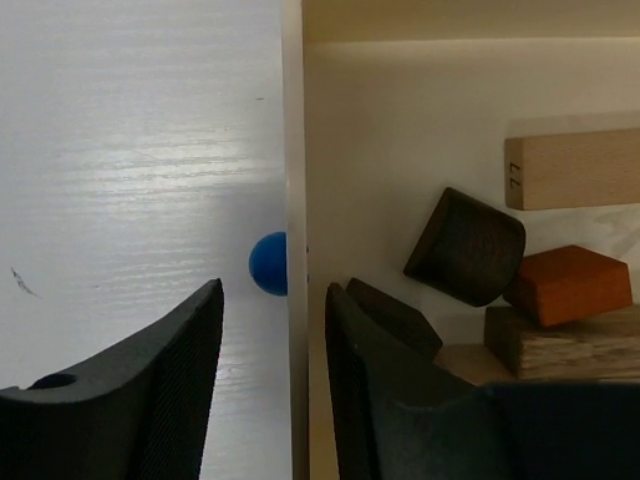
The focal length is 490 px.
i need the depth for the light tan bar seen at (x=604, y=168)
Answer in inches. No need to be exact. Just the number.
6
What's the distance from my viewpoint to the spot at pixel (x=278, y=18) in inches? No need to be exact. Just the number.
6
What's the depth of the spot at pixel (x=131, y=91) in this frame in inches? No need to be exact. Just the number.
7
How far is the light tan bar seen at (x=604, y=168) to the spot at pixel (x=77, y=34) in inches? No need to be exact. Just the number.
7
From where this photo was taken, how far away is the spot at pixel (x=422, y=114) in inches? No need to be exact. Just the number.
7
So how far away from us is the spot at pixel (x=244, y=153) in this picture in inches? No need to be exact. Just the number.
7
